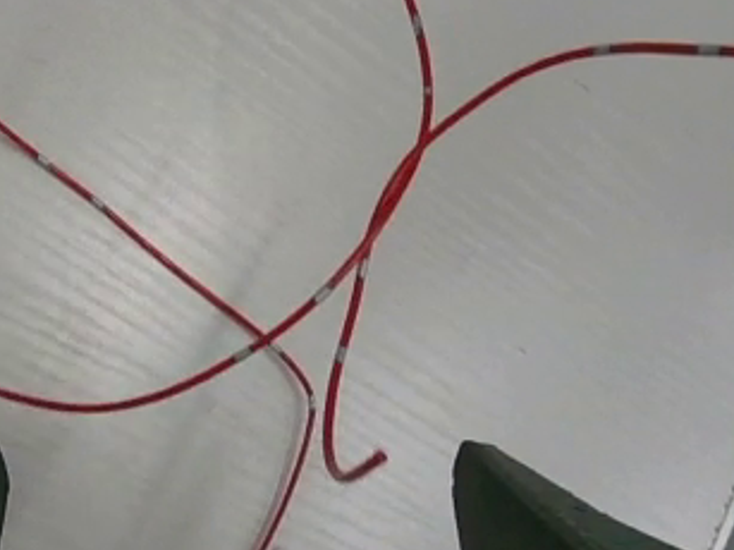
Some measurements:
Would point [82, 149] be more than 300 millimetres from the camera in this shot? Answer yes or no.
No
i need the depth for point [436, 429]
226 millimetres
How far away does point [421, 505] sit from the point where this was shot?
222 millimetres
